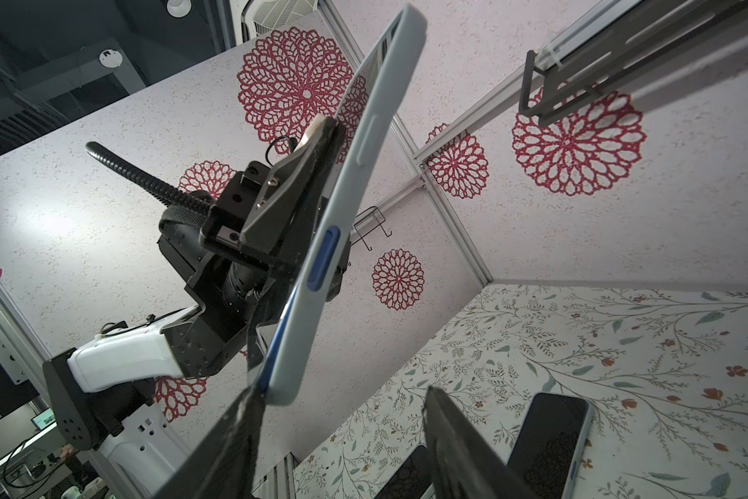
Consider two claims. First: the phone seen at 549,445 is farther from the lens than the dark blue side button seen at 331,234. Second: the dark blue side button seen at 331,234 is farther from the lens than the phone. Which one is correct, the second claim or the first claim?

the first claim

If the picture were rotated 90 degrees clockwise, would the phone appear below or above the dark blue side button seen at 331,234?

below

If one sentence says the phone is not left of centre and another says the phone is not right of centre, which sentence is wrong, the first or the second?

the second

